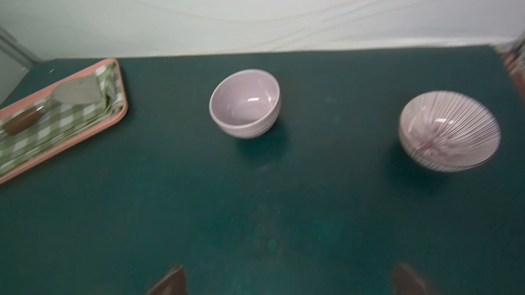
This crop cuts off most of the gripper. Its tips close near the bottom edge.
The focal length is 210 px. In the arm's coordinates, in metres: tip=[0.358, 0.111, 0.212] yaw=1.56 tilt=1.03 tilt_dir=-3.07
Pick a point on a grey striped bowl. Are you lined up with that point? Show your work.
Grey striped bowl: at (448, 128)
Going straight down, the gripper lands at: (306, 292)
Gap right in the image: about 0.215 m
Gap up in the image: about 0.193 m
Image right, in the arm's axes = (cos(yaw), sin(yaw)) = (cos(1.56), sin(1.56)) = (0.011, 1.000)
Image up, in the arm's axes = (-sin(yaw), cos(yaw)) = (-1.000, 0.011)
Move = gap right * image right + gap up * image up = 0.215 * (0.011, 1.000) + 0.193 * (-1.000, 0.011) = (-0.191, 0.217) m
New position = tip + move = (0.358, 0.111) + (-0.191, 0.217) = (0.167, 0.328) m
Distance to move = sqrt((-0.191)^2 + 0.217^2) = 0.289 m
Lined up (within 0.02 m)? 0.289 >= 0.02, so no
